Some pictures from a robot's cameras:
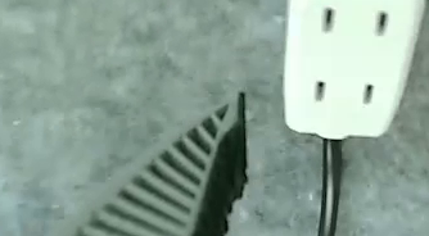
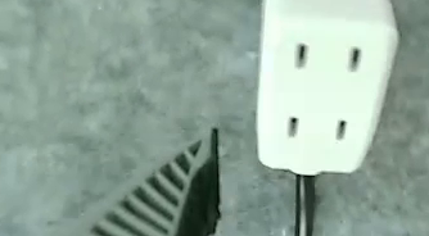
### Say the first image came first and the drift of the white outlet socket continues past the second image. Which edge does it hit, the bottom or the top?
The bottom

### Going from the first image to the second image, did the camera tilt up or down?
Up

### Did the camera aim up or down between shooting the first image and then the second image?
Up

